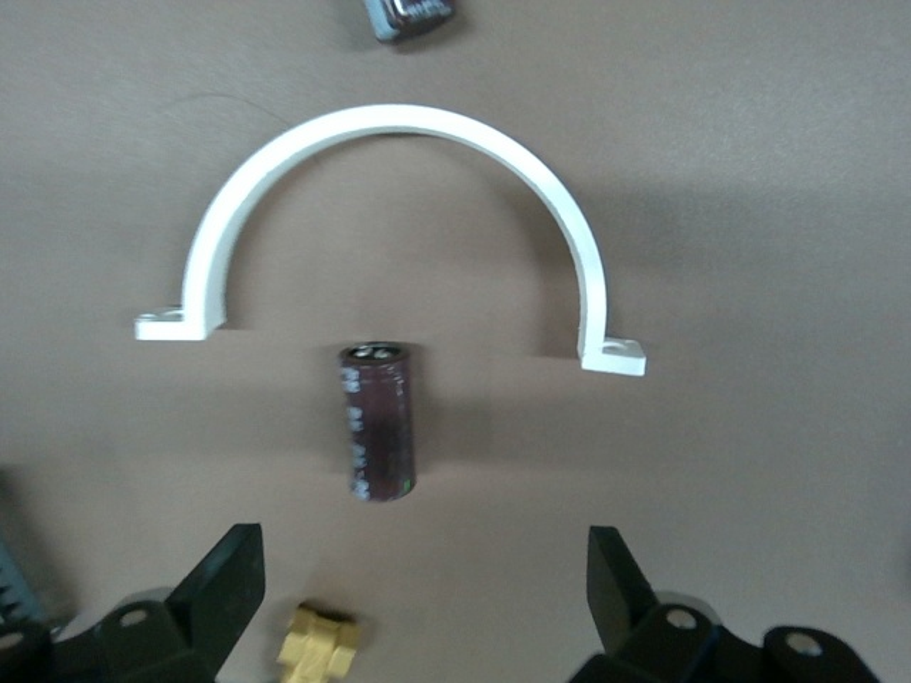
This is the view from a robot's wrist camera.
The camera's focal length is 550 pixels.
If an object at the centre and the brass fitting were listed from right to left, would the brass fitting be listed after or before the centre object?
[A] before [B] after
-> [B] after
Which of the capacitor or the brass fitting survives longer if the picture is cropped downward from its top?
[A] the brass fitting [B] the capacitor
-> [A] the brass fitting
